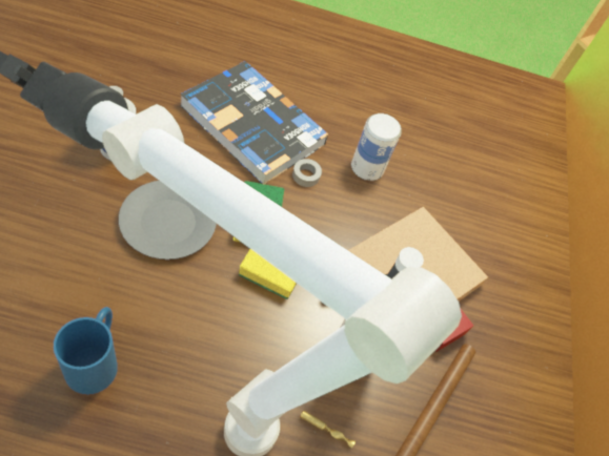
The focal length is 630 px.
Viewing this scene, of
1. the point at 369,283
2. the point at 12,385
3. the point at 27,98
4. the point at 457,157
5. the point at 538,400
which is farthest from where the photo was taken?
the point at 457,157

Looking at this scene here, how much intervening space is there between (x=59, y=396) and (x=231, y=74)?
68.6cm

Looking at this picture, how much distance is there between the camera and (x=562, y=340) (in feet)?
3.564

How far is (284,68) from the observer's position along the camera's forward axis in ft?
4.396

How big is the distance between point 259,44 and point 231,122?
0.885ft

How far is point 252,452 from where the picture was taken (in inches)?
34.08

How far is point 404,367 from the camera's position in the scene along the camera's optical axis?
426mm

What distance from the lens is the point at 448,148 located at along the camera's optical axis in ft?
4.248

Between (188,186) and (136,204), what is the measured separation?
20.24 inches

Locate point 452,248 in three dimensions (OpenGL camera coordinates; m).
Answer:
(0.265, -0.036, -1.118)

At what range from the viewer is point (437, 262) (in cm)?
109.6

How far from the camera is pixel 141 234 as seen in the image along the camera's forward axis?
1.051 meters

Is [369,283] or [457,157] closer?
[369,283]

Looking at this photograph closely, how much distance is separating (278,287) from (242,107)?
0.389 metres

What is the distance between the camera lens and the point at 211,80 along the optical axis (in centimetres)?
124.1

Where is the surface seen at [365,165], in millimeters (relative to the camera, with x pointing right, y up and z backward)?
(114, 117, -1175)
